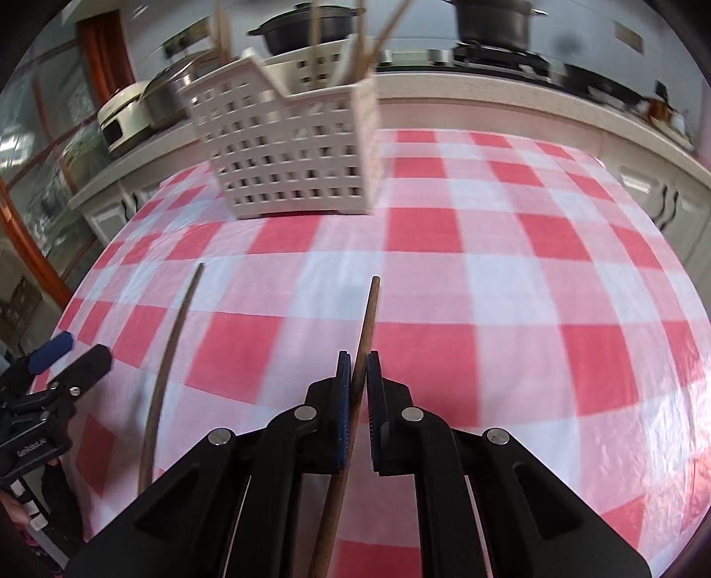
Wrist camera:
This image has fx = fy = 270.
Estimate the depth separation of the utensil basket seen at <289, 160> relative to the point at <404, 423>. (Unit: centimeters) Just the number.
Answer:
12.2
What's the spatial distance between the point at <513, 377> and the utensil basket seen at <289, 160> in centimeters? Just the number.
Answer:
21.2
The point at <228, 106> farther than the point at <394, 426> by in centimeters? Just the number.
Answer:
8.6
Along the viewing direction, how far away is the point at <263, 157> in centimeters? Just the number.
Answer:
19.4
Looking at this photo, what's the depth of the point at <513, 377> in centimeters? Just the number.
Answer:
11.9
